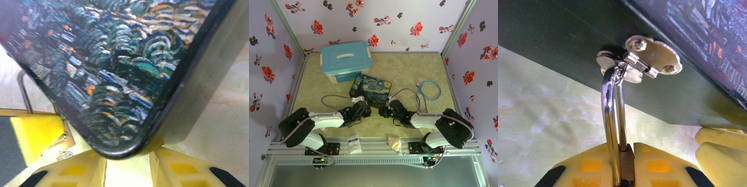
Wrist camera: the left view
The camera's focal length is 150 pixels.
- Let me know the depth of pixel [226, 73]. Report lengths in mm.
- 111 mm.
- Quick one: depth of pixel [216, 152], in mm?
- 102 mm.
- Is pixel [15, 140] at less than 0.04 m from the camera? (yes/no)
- No.
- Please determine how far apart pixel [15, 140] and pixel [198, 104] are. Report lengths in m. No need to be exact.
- 0.13 m.
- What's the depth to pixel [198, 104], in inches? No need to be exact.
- 5 in.
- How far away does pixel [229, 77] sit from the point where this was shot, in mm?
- 109 mm.
